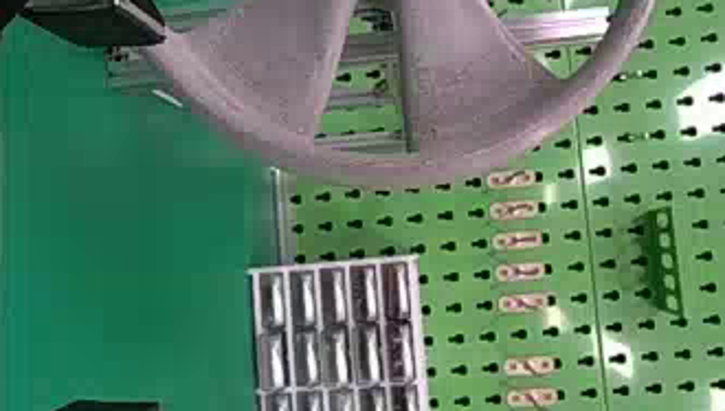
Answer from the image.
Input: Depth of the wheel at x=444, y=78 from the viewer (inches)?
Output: 10 inches
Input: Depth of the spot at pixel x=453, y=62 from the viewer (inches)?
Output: 10 inches
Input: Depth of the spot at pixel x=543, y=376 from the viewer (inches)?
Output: 28 inches
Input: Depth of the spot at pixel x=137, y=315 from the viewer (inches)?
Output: 16 inches
